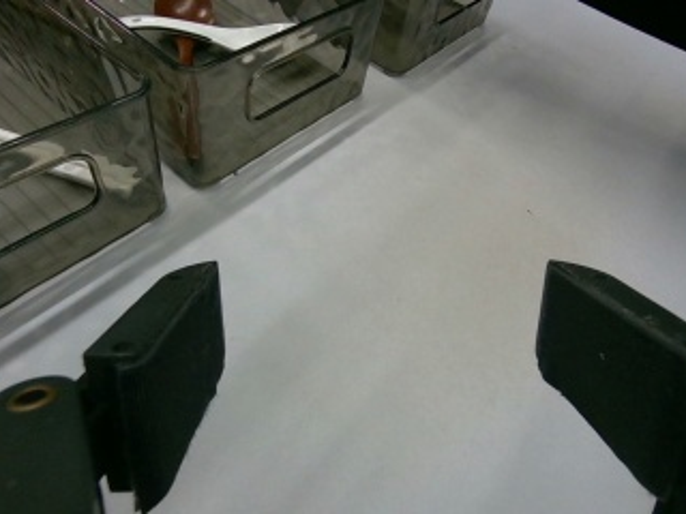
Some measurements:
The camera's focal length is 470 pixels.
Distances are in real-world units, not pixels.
Between pixel (440, 397) and pixel (56, 320), how far is it? A rough figure will do.
about 17 cm
Find the distance between pixel (286, 442) and pixel (579, 67). A rough figure will do.
about 41 cm
Which of pixel (579, 67) and pixel (213, 86) is at the front, depth-wise?
pixel (213, 86)
From the camera, how far is pixel (442, 161)? A rough figure will do.
about 31 cm
How much distance separates the camera from pixel (440, 397)? A rough figure will do.
about 21 cm
